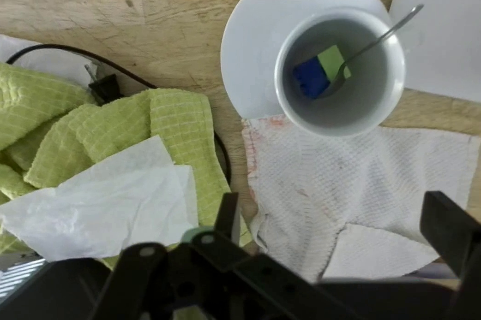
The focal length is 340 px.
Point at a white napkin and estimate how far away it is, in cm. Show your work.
Location: (124, 204)
Edges: (32, 248), (193, 177)
Span in pixels = √((193 − 32)² + (248 − 177)²) = 176 px
Actual span ≈ 15.5 cm
Depth = focal length × actual span / span in pixels = 340 × 15.5 / 176 = 29.9 cm
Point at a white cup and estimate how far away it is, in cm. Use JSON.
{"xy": [344, 115], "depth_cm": 28.0}
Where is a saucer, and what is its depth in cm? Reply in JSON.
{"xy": [266, 16], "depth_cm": 32.5}
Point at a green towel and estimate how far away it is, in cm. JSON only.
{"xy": [44, 133], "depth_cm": 33.6}
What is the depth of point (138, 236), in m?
0.312
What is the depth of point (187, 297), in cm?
11.5
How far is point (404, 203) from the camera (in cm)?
36.0
